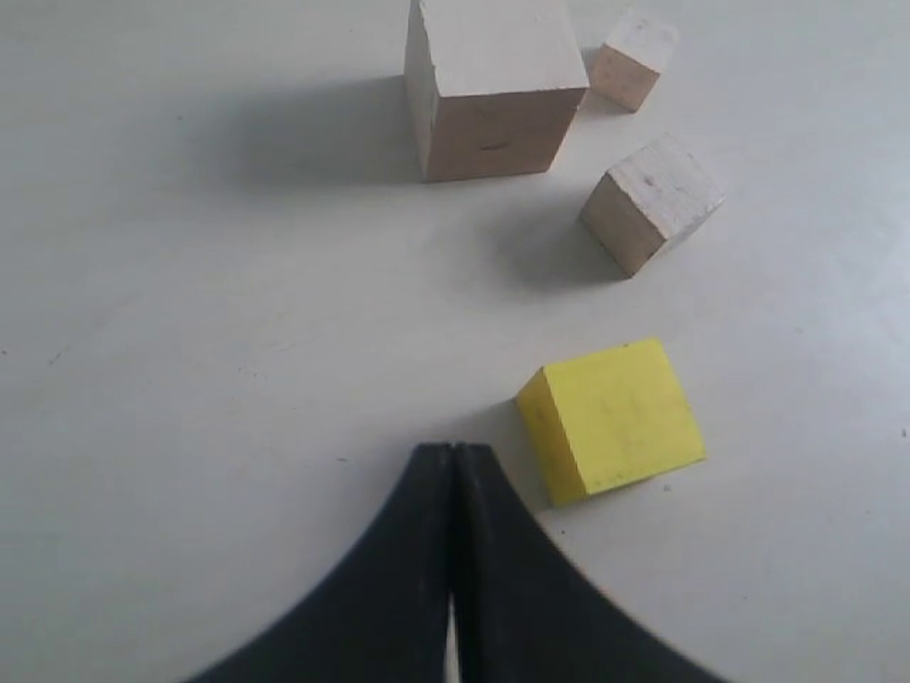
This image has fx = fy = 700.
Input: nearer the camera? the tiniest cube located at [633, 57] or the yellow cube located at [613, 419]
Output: The yellow cube
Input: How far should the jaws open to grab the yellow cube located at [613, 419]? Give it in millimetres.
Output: 79 mm
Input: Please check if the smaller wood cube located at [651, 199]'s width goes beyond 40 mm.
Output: Yes
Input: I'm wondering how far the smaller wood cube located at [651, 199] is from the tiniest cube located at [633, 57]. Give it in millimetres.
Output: 110 mm
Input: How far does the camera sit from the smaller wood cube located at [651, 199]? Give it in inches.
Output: 14 in
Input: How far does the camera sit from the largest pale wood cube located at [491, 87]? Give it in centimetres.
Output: 34 cm
